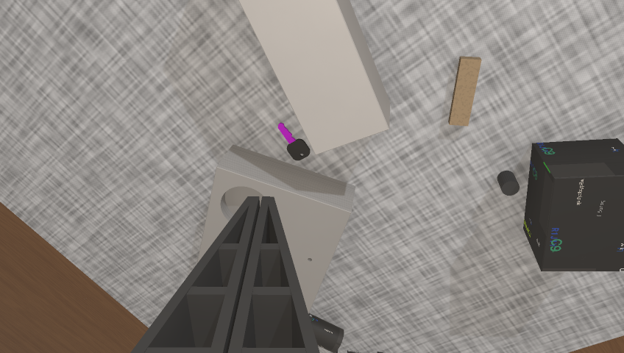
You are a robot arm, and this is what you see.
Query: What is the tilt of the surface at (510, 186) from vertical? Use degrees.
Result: 90
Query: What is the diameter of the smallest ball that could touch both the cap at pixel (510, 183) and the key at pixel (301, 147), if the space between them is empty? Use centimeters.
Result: 19.6
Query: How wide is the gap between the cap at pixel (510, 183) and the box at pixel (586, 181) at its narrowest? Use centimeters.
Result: 1.3
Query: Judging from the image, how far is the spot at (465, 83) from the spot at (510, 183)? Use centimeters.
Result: 11.0
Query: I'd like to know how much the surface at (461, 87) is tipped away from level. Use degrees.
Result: 0
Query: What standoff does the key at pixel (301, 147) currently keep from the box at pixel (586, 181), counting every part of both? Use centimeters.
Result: 22.2
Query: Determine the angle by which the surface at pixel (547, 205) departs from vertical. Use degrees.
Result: 2
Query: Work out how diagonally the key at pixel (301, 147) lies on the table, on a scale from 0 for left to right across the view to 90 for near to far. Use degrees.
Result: 56
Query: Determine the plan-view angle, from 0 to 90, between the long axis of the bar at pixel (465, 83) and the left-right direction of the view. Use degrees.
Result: 89
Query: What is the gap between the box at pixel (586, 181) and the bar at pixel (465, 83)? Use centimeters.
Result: 6.7
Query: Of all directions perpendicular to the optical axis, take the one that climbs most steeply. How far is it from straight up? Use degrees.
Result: 59
